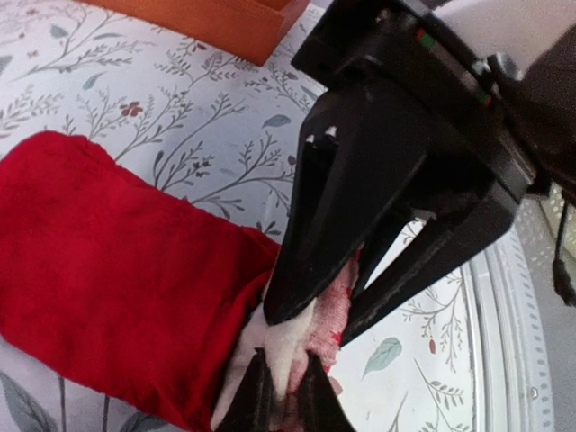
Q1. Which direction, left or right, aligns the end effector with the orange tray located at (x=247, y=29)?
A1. left

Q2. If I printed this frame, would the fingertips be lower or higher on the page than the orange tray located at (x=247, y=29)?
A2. lower

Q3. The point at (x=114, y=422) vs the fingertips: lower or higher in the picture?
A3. lower

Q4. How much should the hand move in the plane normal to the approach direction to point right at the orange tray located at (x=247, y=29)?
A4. 3.1 cm to the left, then 12.6 cm up

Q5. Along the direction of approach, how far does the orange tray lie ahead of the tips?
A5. 19.0 cm

